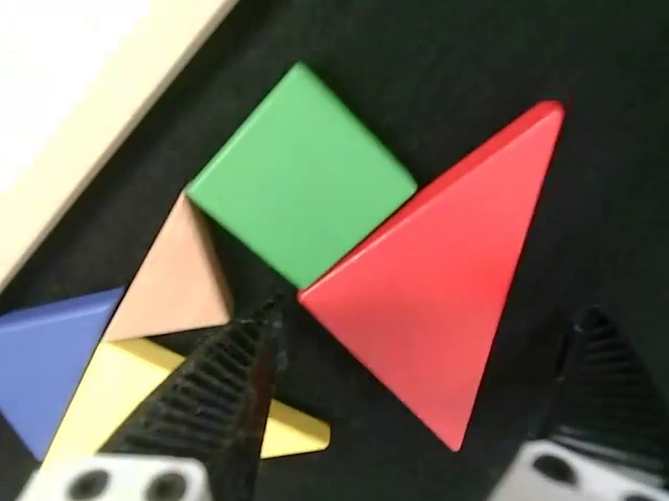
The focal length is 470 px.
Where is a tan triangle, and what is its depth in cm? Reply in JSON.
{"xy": [171, 276], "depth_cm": 11.5}
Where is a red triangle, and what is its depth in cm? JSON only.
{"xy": [443, 261], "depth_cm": 11.5}
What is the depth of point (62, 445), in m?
0.139
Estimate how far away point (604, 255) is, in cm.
12.2
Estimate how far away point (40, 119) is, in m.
0.101
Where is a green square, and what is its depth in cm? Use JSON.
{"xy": [302, 176], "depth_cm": 10.4}
